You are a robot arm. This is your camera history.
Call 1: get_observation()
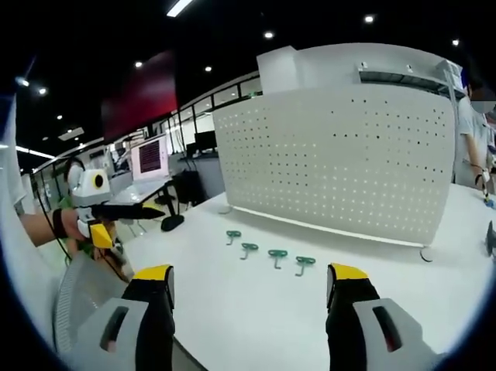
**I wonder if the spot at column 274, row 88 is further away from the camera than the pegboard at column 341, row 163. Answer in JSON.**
{"estimate": true}

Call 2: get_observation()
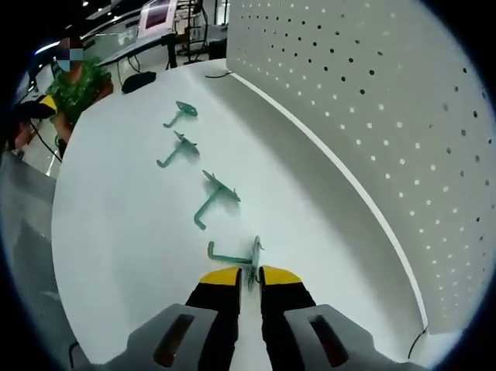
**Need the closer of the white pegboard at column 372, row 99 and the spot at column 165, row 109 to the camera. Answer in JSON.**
{"estimate": "white pegboard at column 372, row 99"}

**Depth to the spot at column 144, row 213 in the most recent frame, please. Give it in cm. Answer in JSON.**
{"estimate_cm": 13.6}

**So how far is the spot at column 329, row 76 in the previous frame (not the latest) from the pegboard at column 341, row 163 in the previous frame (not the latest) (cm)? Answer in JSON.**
{"estimate_cm": 265.2}

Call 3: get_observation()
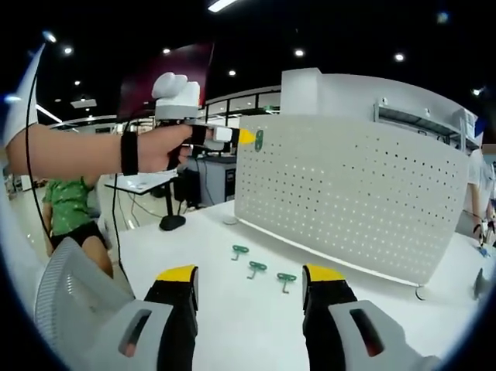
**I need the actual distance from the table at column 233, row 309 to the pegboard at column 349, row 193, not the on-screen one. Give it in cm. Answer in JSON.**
{"estimate_cm": 35.3}

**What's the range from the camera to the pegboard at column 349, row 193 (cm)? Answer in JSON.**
{"estimate_cm": 33.9}

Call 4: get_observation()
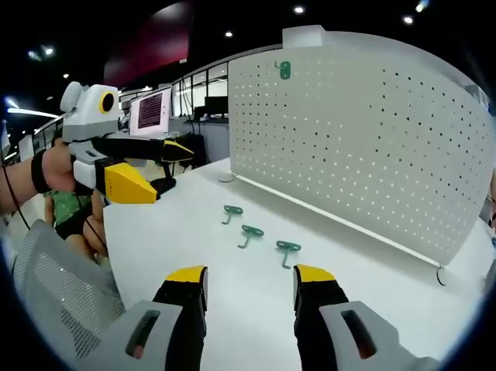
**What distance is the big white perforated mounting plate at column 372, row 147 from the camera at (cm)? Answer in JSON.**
{"estimate_cm": 22.9}

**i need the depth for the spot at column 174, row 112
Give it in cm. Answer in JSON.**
{"estimate_cm": 495.9}

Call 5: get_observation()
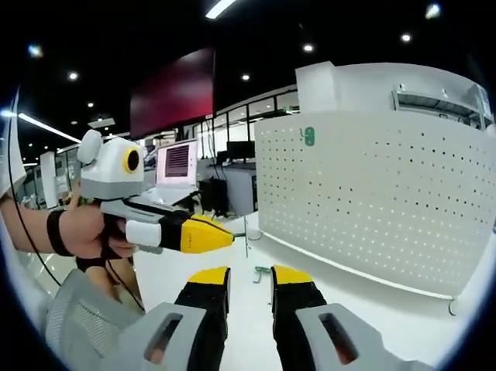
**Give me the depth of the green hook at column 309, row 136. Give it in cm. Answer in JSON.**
{"estimate_cm": 34.5}

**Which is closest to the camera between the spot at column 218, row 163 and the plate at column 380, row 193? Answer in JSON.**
{"estimate": "plate at column 380, row 193"}

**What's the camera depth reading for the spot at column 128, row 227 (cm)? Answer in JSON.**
{"estimate_cm": 10.5}

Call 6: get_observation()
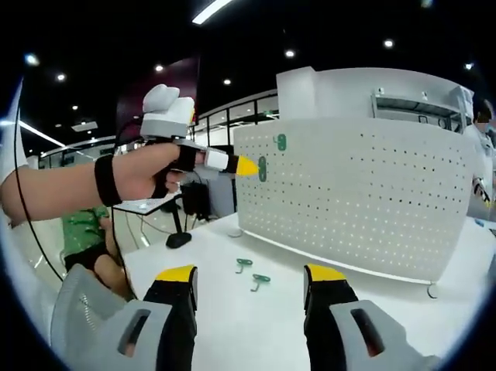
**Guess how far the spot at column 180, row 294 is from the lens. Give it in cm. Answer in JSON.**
{"estimate_cm": 6.8}

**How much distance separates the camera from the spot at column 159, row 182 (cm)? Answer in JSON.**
{"estimate_cm": 19.6}

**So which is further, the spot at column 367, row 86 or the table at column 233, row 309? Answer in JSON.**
{"estimate": "spot at column 367, row 86"}

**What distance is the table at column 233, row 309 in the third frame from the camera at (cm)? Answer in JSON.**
{"estimate_cm": 24.0}

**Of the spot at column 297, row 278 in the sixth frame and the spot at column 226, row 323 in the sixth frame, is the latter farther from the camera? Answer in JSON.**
{"estimate": false}

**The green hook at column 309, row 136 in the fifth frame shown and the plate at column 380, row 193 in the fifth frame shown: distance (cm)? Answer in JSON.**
{"estimate_cm": 20.2}

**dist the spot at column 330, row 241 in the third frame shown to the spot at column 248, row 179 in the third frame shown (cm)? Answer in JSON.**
{"estimate_cm": 31.9}

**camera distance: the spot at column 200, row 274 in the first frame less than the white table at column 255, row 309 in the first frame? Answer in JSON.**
{"estimate": false}

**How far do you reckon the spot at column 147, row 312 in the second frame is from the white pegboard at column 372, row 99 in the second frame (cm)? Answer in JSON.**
{"estimate_cm": 28.3}

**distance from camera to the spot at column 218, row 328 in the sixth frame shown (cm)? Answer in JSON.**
{"estimate_cm": 21.8}

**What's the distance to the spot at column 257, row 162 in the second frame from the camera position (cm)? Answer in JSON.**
{"estimate_cm": 17.9}

